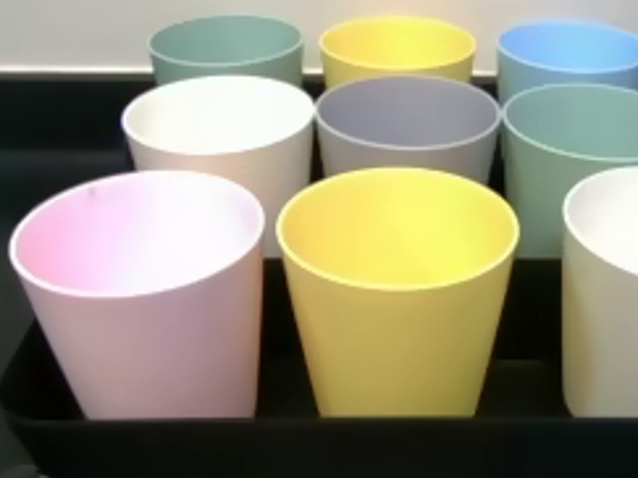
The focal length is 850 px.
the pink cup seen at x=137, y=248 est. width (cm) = 6.6
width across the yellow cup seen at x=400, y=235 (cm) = 6.3
